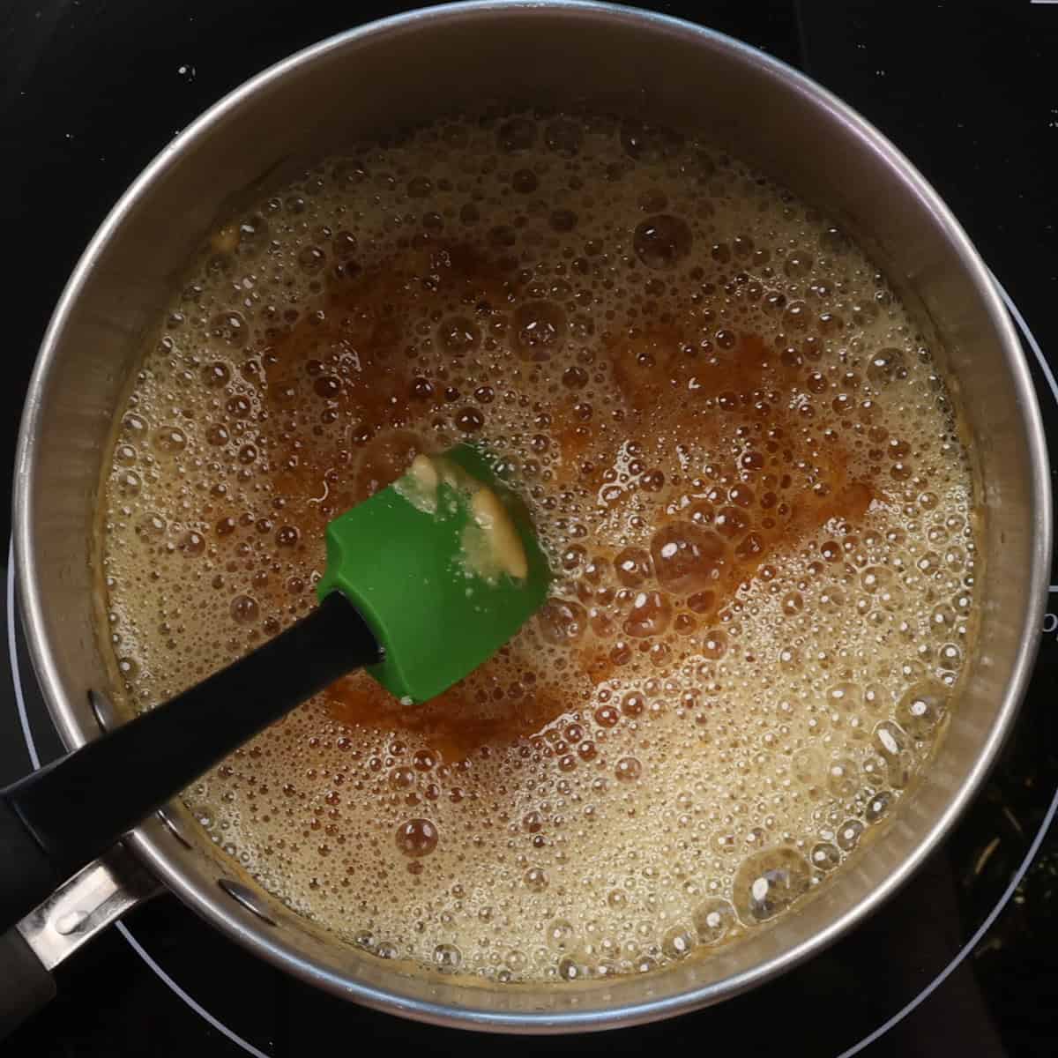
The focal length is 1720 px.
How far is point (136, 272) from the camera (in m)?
0.352
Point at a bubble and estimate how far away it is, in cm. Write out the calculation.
Pixel: (687, 556)
Edges: (651, 543), (721, 569)
Span in pixels = √((721 − 651)² + (569 − 543)²) = 75 px
Physical span ≈ 1.6 cm
Depth = focal length × physical span / span in pixels = 1720 × 1.6 / 75 = 36.7 cm
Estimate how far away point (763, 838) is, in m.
0.360
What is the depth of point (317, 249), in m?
0.372
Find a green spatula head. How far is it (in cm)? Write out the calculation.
Pixel: (437, 569)
Edges: (406, 703), (469, 446)
Span in pixels = √((469 − 406)² + (703 − 446)²) = 265 px
Physical span ≈ 5.3 cm
Depth = focal length × physical span / span in pixels = 1720 × 5.3 / 265 = 34.4 cm
